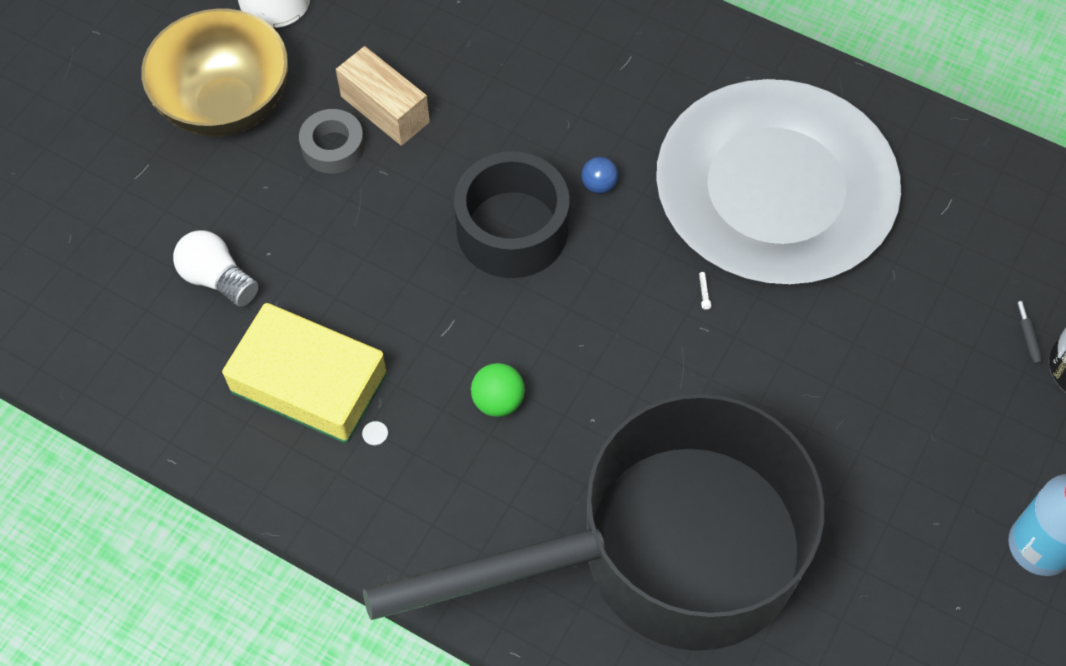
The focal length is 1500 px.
From where the picture was taken, the pot located at (672, 528) is about 1.159 meters away.
The real-world distance between the plug located at (1029, 335) and the pot located at (672, 528) is approximately 0.343 meters.
Comparing the spot at (799, 514) and the spot at (180, 95), the smaller distance from the camera belongs to the spot at (799, 514).
The distance between the lens and the plug located at (1029, 335) is 1.230 meters.
From the viewpoint of this photo, the bulb located at (212, 266) is 1.229 meters away.
Going straight from the spot at (799, 514) to the spot at (810, 615) covers 0.076 meters.
From the viewpoint of this photo, the spot at (810, 615) is 1.131 meters away.
